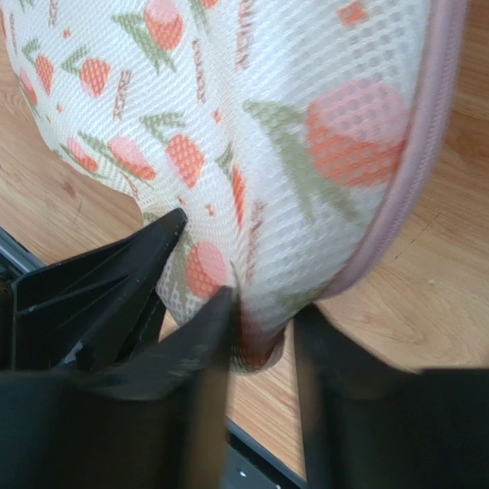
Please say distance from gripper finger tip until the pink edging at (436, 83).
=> It measures 0.085m.
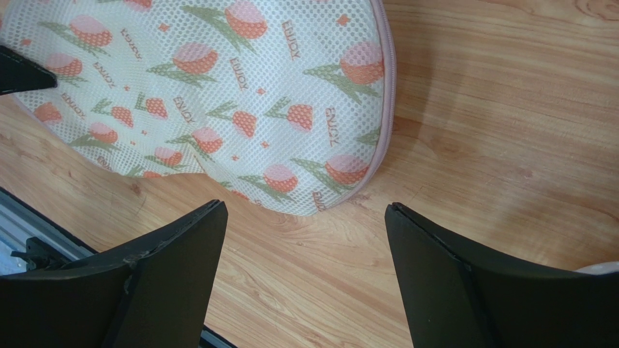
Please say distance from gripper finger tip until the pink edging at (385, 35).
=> It measures 0.100m.
